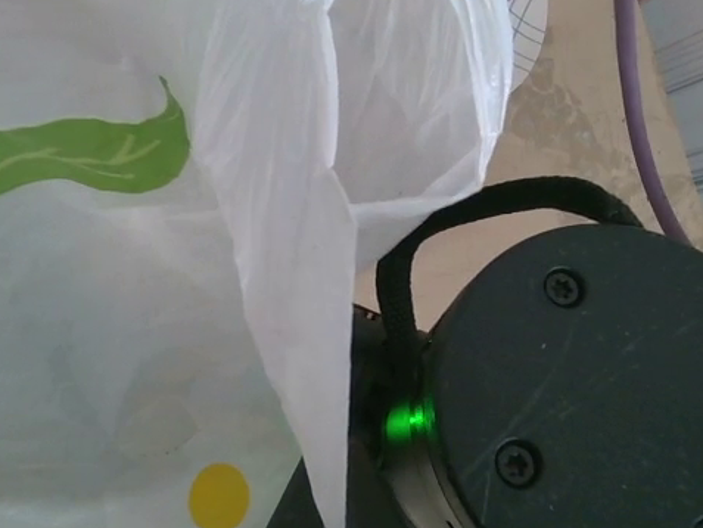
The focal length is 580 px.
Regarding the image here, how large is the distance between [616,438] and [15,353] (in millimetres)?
246

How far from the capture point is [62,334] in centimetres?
25.0

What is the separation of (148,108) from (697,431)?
26.2cm

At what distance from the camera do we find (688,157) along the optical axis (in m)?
0.649

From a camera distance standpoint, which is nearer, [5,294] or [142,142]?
[5,294]

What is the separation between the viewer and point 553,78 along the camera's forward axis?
1.605ft

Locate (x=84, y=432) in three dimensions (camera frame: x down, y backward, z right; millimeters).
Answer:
(77, -256, -122)

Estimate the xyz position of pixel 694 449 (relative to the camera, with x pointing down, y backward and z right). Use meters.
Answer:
(0.024, -0.076, 0.045)

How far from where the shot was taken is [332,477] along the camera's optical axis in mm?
77

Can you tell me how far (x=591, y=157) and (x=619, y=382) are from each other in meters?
0.471

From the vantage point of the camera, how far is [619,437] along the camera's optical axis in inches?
2.99

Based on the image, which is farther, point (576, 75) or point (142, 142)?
point (576, 75)

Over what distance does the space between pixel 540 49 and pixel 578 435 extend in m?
0.453

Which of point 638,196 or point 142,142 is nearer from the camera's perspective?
point 142,142

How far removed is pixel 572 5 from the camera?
516 millimetres

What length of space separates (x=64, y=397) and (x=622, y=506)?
0.244m

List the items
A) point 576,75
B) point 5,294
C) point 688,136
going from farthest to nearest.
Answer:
1. point 688,136
2. point 576,75
3. point 5,294

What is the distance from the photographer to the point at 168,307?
0.270m

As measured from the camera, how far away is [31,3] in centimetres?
24.7

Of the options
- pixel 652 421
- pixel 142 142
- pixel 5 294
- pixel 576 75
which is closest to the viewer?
pixel 652 421

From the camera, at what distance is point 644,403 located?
7.8 centimetres

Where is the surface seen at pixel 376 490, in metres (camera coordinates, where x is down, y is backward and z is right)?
(0.029, -0.074, 0.003)

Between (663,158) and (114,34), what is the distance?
1.683ft
